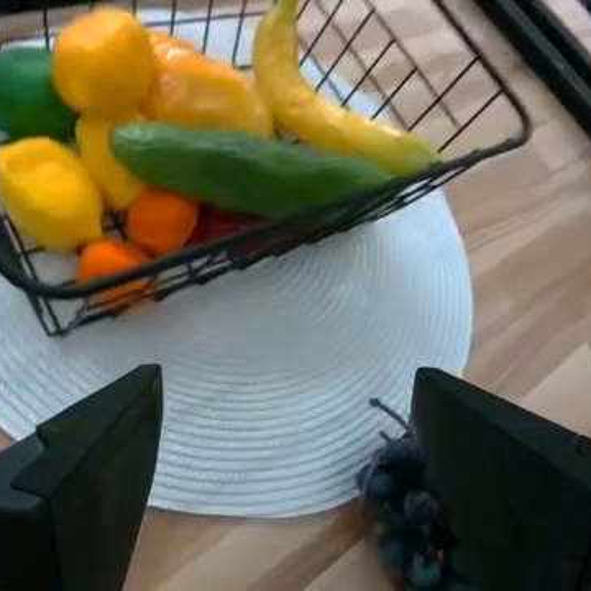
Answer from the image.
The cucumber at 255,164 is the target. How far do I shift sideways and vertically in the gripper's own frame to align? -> Go 0.8 cm left and 2.6 cm up.
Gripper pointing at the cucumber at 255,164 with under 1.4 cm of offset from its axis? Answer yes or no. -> no
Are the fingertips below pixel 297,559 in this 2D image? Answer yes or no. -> No.
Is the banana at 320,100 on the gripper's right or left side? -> Right, judging by the image.
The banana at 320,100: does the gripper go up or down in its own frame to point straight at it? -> Go up.
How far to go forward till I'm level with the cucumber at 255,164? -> About 19.4 cm, forward only.
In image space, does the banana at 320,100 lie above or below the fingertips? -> The banana at 320,100 appears above the fingertips in the picture.
